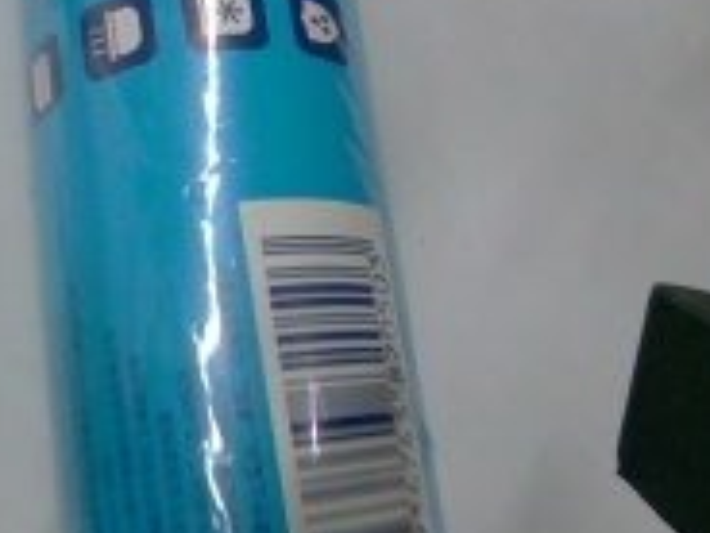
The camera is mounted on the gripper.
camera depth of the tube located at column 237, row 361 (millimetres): 107
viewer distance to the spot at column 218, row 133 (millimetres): 116
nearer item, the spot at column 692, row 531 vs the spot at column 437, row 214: spot at column 692, row 531
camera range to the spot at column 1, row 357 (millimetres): 154
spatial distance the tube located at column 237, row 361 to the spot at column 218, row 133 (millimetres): 32
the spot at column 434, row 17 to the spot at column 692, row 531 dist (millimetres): 131
